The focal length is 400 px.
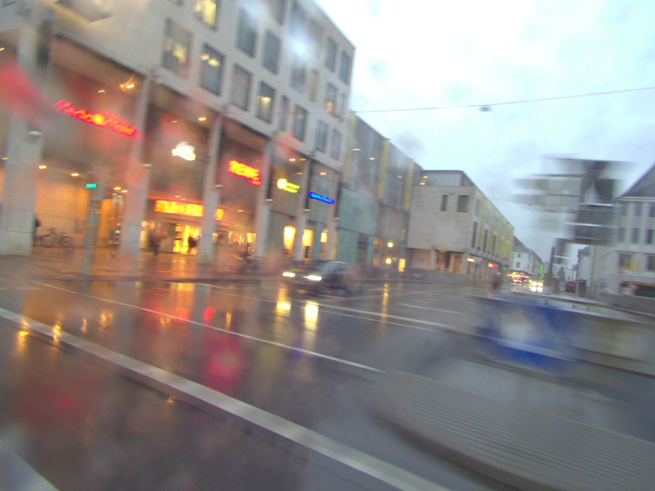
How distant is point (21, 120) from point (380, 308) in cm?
1616

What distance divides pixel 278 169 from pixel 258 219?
8.01m

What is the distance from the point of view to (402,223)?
66619mm

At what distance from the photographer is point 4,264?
16691mm

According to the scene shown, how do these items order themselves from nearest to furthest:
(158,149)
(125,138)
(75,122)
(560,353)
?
(560,353)
(75,122)
(125,138)
(158,149)

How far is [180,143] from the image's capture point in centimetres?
2721

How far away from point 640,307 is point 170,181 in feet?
129

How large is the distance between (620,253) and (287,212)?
1731 inches

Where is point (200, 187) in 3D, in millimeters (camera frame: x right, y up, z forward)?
(-8973, 3961, 28869)

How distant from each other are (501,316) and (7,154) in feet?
75.7

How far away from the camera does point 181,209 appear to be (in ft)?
105

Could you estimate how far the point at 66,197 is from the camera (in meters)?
24.1

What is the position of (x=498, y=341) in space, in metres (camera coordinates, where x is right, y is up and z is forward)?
(1.49, -0.81, 3.47)

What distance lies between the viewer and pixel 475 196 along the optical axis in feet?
201

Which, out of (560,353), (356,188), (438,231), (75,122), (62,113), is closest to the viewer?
(560,353)

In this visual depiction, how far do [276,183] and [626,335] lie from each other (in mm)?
30378

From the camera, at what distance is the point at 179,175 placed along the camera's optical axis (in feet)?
89.9

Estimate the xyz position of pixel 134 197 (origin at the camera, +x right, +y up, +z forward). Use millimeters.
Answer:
(-10033, 2401, 21155)

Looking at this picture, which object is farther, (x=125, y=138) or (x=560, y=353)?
(x=125, y=138)

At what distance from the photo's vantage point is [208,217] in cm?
2550

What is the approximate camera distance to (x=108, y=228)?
3014 cm

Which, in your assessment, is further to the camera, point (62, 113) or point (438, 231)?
point (438, 231)
